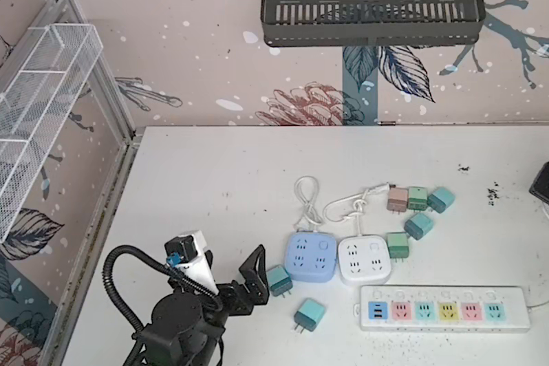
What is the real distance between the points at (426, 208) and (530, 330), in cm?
31.2
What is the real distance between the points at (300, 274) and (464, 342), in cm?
32.4
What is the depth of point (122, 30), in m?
1.076
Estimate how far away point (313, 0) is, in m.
0.962
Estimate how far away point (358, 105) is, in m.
1.241
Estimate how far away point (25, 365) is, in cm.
89.3
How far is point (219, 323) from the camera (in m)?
0.674
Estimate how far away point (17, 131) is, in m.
0.805
